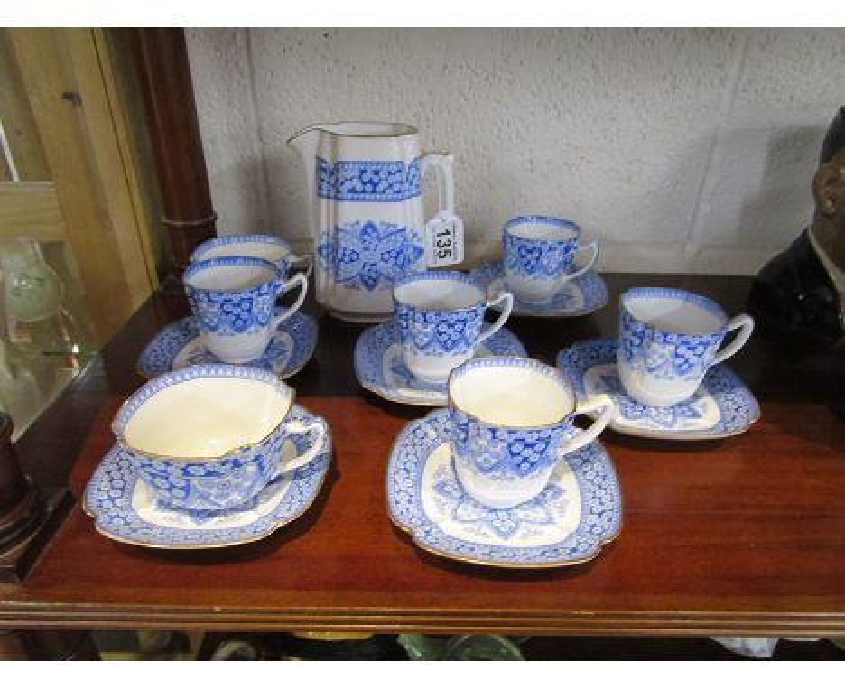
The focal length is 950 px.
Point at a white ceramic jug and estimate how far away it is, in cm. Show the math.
Pixel: (367, 210)
Endpoints: (362, 320), (372, 123)
Span in pixels = √((372 - 362)² + (320 - 123)²) = 197 px
Physical span ≈ 14.6 cm
Distance = focal length × physical span / span in pixels = 950 × 14.6 / 197 = 70.4 cm
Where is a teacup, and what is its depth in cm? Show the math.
Pixel: (210, 434)
Endpoints: (118, 441), (324, 425)
Span in pixels = √((324 - 118)² + (441 - 425)²) = 207 px
Physical span ≈ 12.8 cm
Distance = focal length × physical span / span in pixels = 950 × 12.8 / 207 = 58.7 cm
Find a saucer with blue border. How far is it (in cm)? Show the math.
Pixel: (204, 528)
Endpoints: (94, 519), (322, 481)
Span in pixels = √((322 - 94)² + (519 - 481)²) = 231 px
Physical span ≈ 13.3 cm
Distance = focal length × physical span / span in pixels = 950 × 13.3 / 231 = 54.7 cm
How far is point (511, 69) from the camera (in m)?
0.766
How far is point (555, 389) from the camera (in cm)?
59.0
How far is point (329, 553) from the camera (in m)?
0.548
